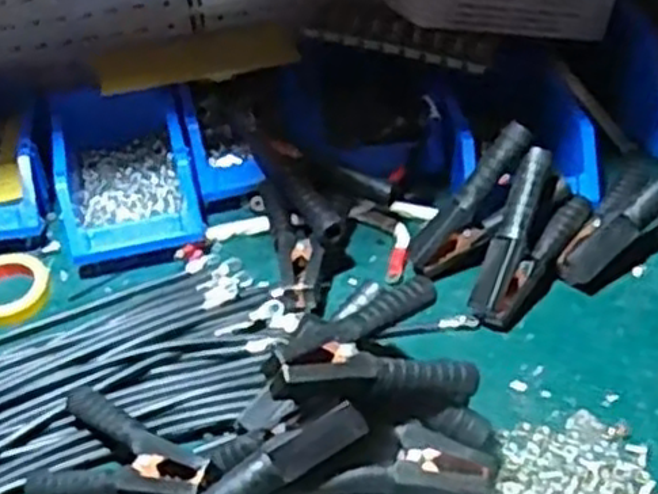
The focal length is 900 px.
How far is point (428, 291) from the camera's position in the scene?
1.977ft

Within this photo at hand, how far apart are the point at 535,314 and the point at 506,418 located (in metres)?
0.10

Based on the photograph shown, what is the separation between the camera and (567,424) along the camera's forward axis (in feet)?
2.09

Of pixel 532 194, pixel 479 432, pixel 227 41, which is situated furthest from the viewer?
pixel 227 41

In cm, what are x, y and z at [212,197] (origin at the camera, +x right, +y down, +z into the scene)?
(-10.3, -4.4, 79.3)

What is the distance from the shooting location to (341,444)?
1.806 ft

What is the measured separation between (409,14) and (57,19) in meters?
0.33

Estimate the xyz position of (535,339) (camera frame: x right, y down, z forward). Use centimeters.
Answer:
(15.8, 7.1, 69.6)

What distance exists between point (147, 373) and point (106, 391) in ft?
0.11

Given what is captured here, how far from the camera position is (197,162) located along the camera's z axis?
0.79 m

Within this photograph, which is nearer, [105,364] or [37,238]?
[105,364]

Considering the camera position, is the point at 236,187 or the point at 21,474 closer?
the point at 21,474

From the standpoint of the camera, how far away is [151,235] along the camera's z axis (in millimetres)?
761

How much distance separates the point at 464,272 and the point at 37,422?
0.35 metres

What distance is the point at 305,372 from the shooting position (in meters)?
0.53

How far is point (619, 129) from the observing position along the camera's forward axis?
86.2 centimetres

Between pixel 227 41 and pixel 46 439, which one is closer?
pixel 46 439

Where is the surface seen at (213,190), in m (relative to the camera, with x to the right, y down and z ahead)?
(-0.102, -0.050, 0.794)

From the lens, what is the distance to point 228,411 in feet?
2.14

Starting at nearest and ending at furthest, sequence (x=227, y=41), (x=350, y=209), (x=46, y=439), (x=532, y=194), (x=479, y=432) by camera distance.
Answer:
(x=479, y=432) < (x=46, y=439) < (x=532, y=194) < (x=350, y=209) < (x=227, y=41)

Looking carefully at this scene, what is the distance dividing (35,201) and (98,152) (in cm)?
10.7

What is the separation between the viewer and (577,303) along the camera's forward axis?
28.25 inches

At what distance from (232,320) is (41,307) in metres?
0.17
